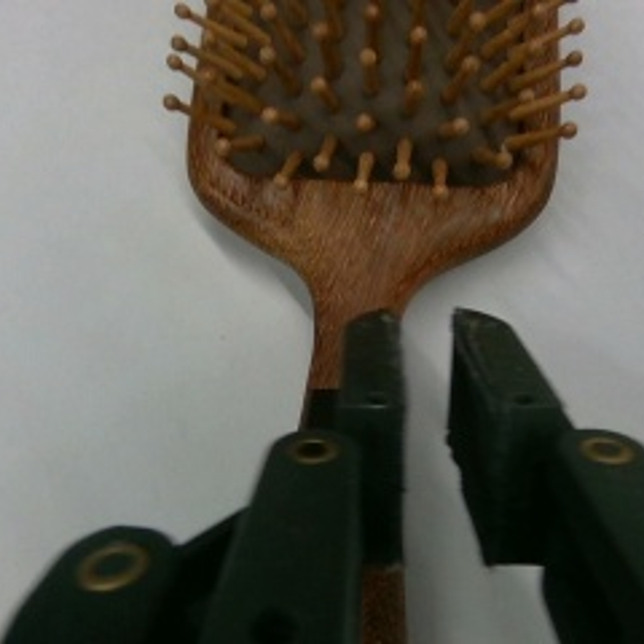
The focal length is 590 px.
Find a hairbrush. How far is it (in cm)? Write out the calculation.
Pixel: (374, 132)
Edge pixels: (202, 199), (546, 199)
Apparent size = 546 - 202 = 344 px
Physical size ≈ 6.7 cm
Distance = focal length × physical size / apparent size = 590 × 6.7 / 344 = 11.5 cm
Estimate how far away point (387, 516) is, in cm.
7.4
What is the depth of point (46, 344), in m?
0.133
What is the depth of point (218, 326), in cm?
13.4
